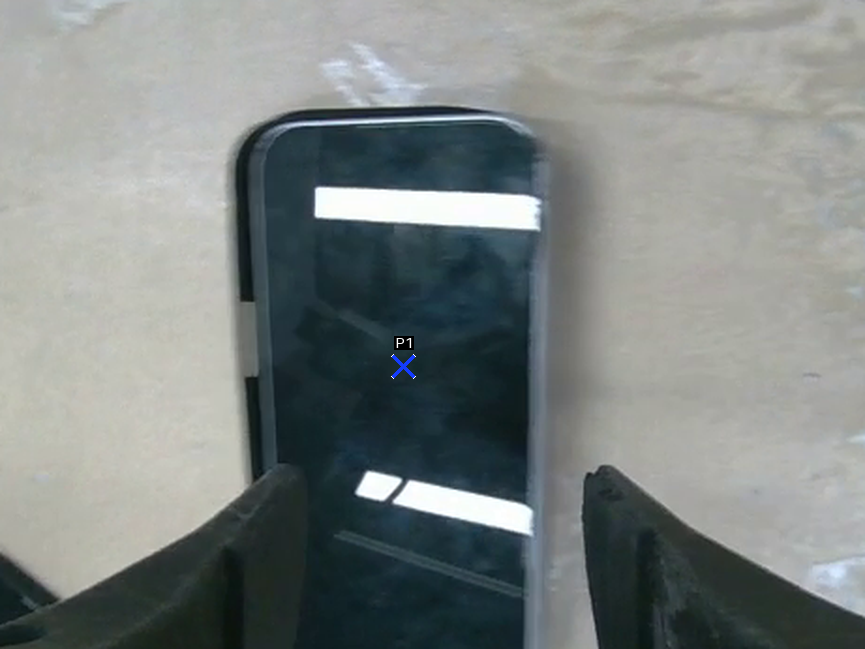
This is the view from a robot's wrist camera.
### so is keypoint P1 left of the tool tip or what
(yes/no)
yes

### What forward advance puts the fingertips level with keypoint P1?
1.8 inches

